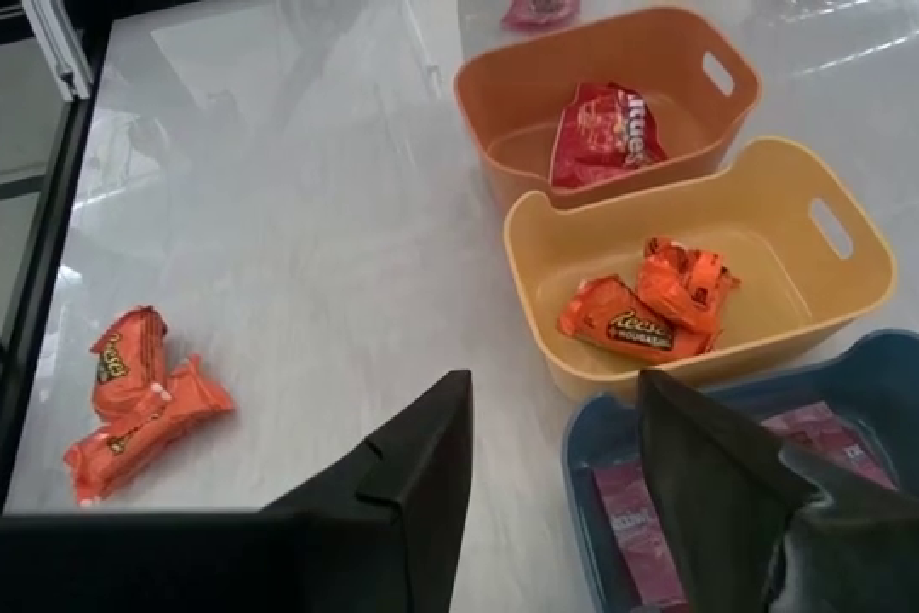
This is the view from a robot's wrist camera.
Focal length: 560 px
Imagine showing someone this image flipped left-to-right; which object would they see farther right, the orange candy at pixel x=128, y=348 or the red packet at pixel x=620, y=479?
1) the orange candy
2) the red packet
1

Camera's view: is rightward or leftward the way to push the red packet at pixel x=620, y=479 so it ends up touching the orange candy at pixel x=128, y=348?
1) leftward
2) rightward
1

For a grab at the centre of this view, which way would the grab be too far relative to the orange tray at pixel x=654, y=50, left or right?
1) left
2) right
1

